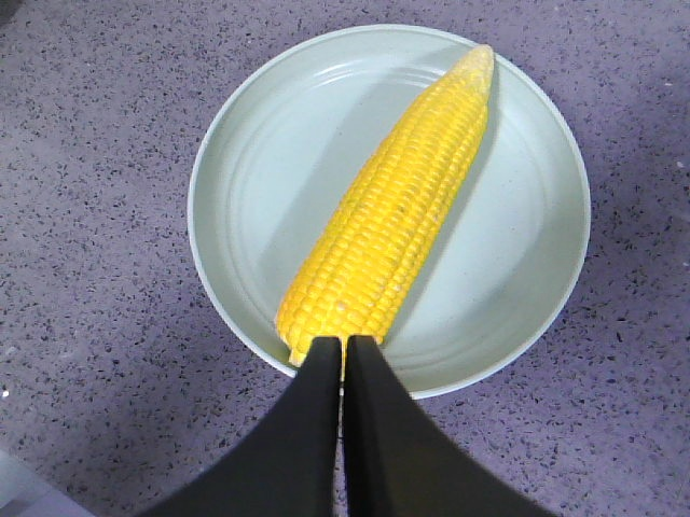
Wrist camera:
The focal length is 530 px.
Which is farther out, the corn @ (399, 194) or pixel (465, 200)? Pixel (465, 200), I'd say.
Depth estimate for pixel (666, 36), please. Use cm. Around 30.4 centimetres.
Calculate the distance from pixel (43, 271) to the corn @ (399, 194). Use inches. Approximately 7.5 inches.
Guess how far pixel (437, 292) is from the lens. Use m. Around 0.263 metres.
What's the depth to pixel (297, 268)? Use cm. I'd estimate 27.1 centimetres.
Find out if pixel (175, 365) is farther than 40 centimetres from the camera no
